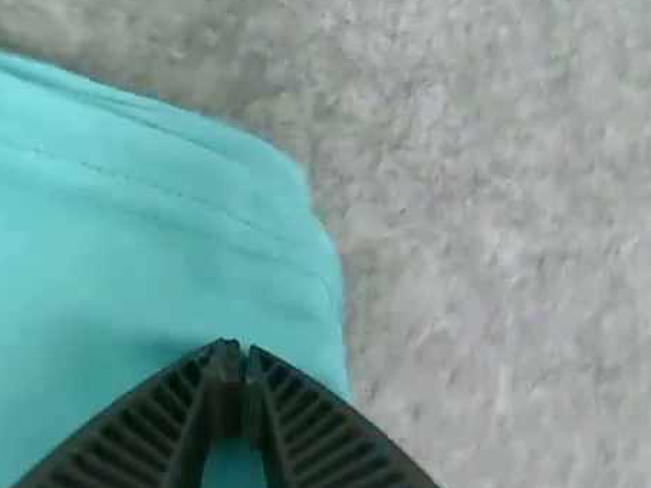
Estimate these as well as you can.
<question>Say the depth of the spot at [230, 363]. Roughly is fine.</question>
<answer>12cm.</answer>
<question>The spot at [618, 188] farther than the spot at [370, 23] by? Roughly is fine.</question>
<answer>5cm.</answer>
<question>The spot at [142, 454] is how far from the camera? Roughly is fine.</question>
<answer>10cm.</answer>
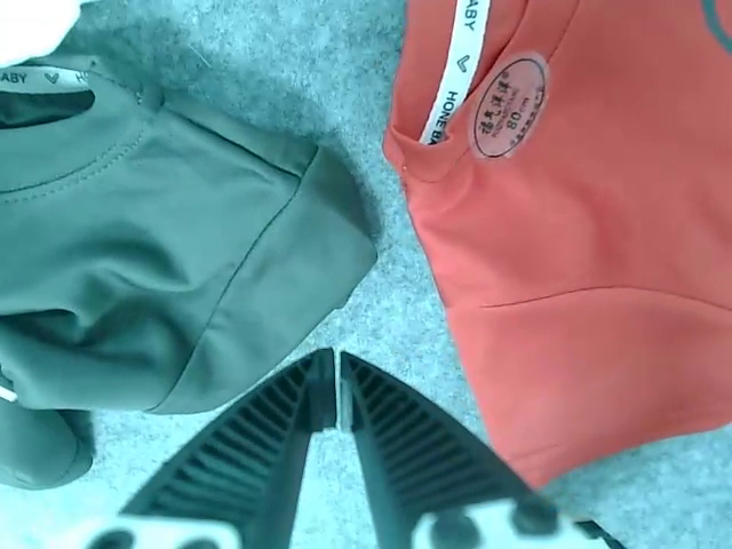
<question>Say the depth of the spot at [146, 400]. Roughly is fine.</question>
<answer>18cm.</answer>
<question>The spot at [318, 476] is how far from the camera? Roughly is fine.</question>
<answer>25cm.</answer>
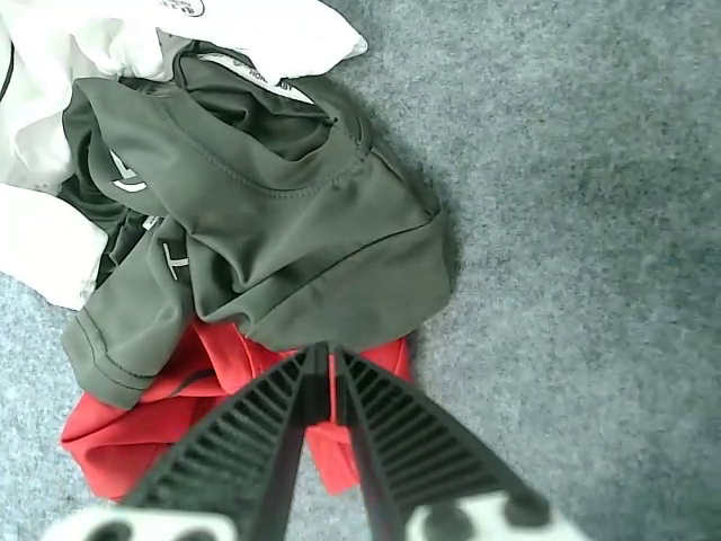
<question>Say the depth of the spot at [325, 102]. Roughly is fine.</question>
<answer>27cm.</answer>
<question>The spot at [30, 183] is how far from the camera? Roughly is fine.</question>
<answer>29cm.</answer>
